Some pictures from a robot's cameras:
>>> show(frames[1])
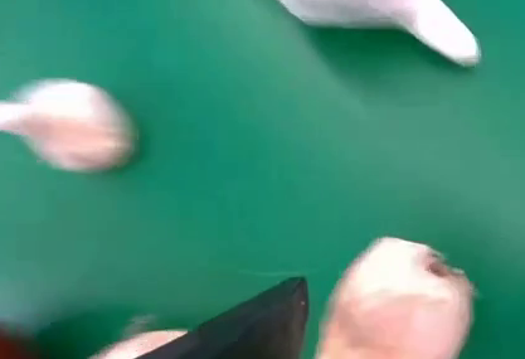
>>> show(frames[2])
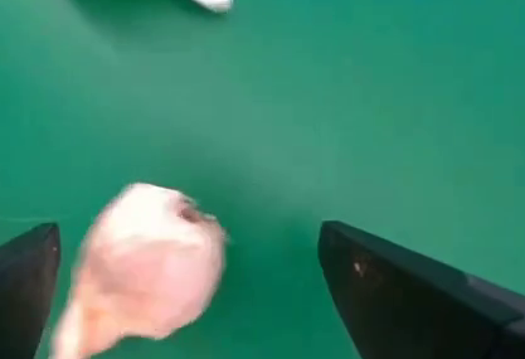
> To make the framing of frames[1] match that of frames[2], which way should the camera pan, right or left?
right
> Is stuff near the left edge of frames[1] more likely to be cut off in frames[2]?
yes
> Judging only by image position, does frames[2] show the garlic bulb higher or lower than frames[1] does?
higher
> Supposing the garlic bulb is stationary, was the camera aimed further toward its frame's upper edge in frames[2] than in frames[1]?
no
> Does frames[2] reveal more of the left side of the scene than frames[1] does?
no
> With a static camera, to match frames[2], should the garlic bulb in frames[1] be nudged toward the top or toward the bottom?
toward the top
